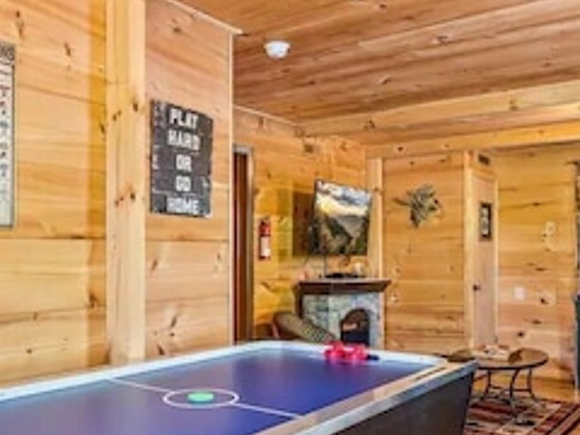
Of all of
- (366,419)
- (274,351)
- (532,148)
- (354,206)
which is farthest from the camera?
(532,148)

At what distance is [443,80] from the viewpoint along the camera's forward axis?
4.67 m

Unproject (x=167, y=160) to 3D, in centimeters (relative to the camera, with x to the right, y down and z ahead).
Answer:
(-55, -24, 289)

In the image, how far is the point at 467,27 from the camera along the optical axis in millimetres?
3542

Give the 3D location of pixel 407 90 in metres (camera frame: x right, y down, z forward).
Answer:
(0.82, -0.90, 4.91)

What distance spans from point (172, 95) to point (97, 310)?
1.03 m

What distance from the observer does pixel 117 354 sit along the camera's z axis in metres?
2.53

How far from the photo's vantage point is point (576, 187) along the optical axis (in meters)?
7.03

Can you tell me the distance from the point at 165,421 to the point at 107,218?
115cm

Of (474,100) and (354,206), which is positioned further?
(354,206)

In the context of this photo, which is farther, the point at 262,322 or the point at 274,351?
the point at 262,322

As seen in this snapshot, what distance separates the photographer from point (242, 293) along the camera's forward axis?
5.21 metres

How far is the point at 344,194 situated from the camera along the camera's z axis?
5901mm

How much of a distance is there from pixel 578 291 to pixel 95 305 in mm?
5549

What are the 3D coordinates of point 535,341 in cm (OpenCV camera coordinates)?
(255, 134, 720)

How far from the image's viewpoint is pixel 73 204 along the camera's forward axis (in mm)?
2518

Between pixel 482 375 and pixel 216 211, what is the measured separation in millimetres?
3746

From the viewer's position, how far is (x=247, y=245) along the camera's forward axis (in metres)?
5.27

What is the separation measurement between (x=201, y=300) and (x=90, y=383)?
1.08m

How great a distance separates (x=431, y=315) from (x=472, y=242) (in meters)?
0.85

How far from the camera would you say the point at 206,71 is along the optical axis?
3198mm

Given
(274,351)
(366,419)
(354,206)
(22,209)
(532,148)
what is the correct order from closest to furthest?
1. (366,419)
2. (22,209)
3. (274,351)
4. (354,206)
5. (532,148)
